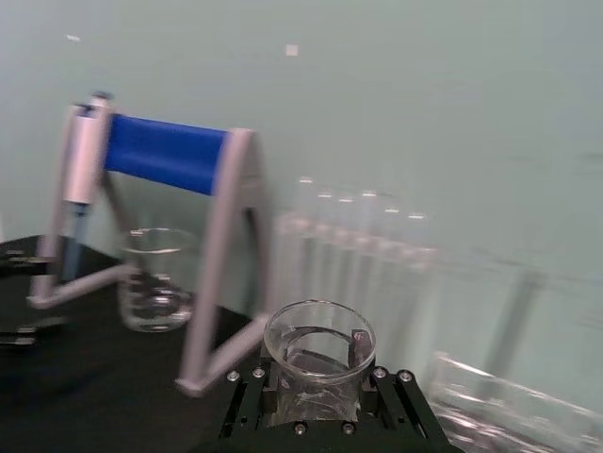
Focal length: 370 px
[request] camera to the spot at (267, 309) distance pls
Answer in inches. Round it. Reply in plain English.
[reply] In camera coordinates, the spot at (267, 309) has a depth of 20 in.
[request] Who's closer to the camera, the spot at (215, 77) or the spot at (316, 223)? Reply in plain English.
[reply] Between the spot at (215, 77) and the spot at (316, 223), the one that comes first in depth is the spot at (316, 223).
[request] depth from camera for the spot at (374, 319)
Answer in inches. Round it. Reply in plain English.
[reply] The distance between the lens and the spot at (374, 319) is 17 in.
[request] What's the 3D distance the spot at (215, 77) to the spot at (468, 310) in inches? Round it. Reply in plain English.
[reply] The direct distance between the spot at (215, 77) and the spot at (468, 310) works out to 16 in.
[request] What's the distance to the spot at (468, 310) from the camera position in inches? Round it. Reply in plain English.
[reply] Judging by eye, the spot at (468, 310) is 15 in from the camera.
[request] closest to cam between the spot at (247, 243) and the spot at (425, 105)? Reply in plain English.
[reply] Depth-wise, of the spot at (247, 243) and the spot at (425, 105), the nearer is the spot at (425, 105).
